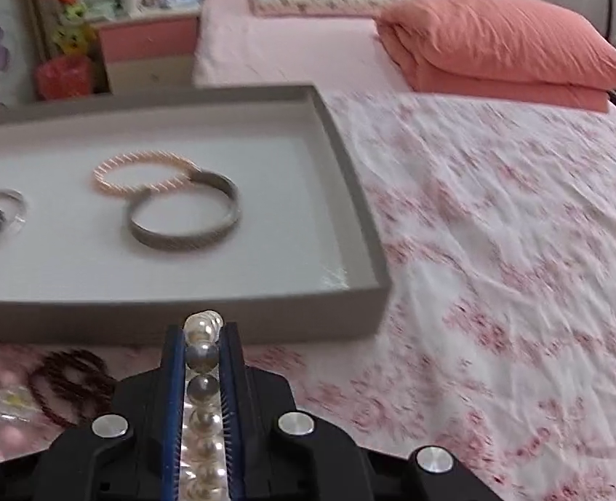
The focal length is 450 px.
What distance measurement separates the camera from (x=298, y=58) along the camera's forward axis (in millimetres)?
1253

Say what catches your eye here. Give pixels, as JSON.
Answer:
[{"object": "white pearl bracelet", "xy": [204, 438]}]

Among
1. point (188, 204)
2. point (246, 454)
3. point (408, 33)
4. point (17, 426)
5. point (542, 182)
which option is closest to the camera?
point (246, 454)

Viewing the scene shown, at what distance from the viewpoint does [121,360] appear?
18.5 cm

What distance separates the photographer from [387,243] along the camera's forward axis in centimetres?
25.4

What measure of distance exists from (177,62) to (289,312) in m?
1.875

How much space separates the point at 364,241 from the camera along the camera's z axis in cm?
22.3

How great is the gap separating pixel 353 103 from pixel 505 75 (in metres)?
0.847

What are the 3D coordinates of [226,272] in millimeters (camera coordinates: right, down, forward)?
(-42, 12, 230)

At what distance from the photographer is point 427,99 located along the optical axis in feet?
1.324

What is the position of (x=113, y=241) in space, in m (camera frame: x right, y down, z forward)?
(-0.110, -0.005, 0.239)

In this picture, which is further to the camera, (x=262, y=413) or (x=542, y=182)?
(x=542, y=182)

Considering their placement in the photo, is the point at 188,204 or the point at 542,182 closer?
the point at 188,204

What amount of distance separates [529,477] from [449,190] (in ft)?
0.627

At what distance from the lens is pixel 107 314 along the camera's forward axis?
0.556 feet

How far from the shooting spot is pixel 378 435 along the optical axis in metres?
0.172

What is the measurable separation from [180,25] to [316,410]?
6.109 feet

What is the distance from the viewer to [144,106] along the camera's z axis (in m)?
0.319
